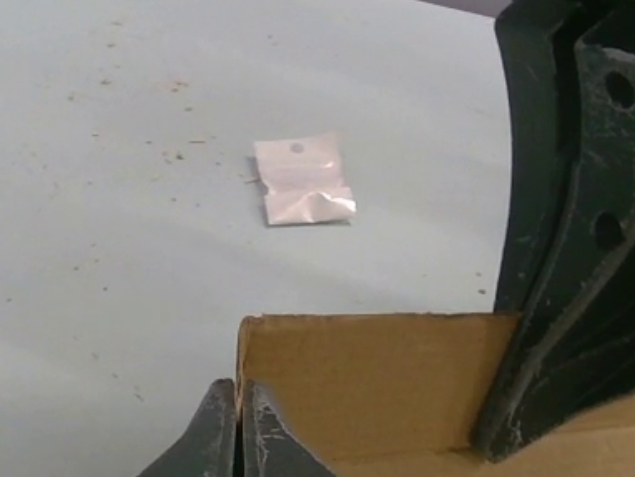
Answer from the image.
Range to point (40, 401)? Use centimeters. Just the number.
26

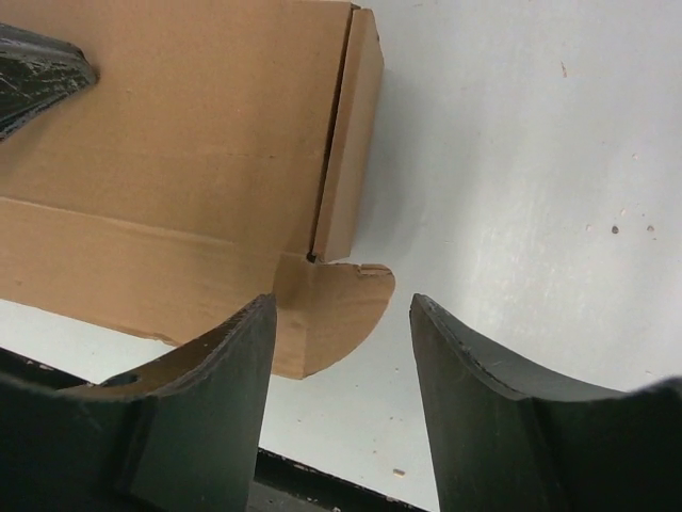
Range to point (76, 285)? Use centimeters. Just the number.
18

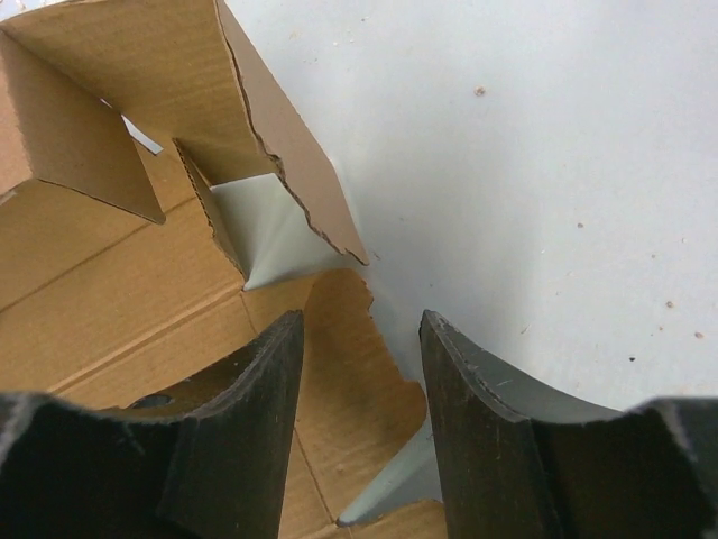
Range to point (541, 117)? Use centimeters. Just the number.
17

